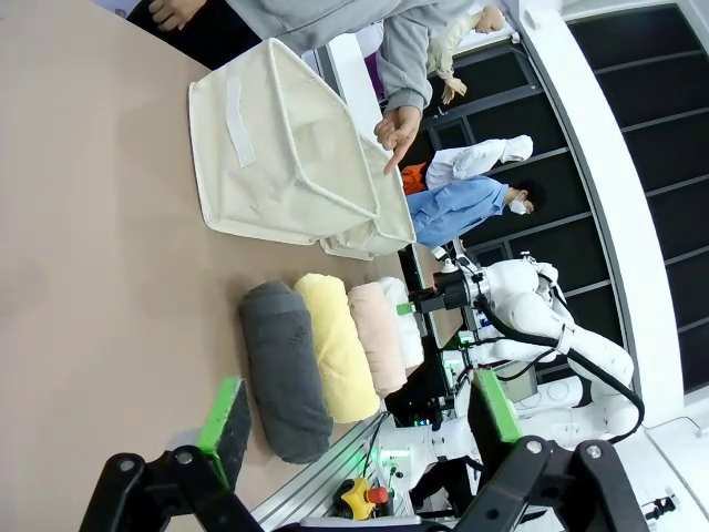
Relative to the camera, the spot at (623, 231) is deeper than the spot at (247, 23) by 106.6 in.
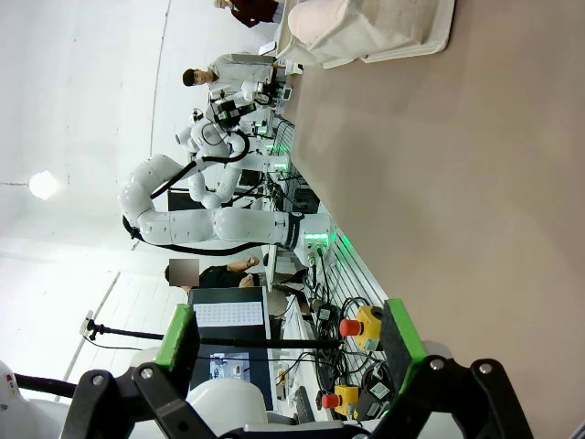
Relative to the camera, the spot at (398, 151) is deeper than the spot at (523, 89) by 8.8 in.
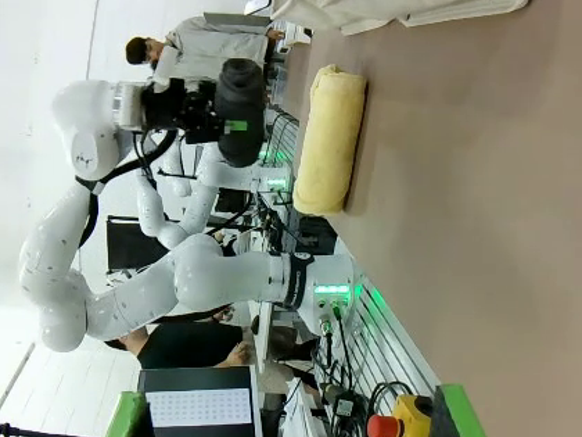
Relative to the camera, the spot at (216, 379) is deeper than the spot at (363, 298) by 16.2 in.
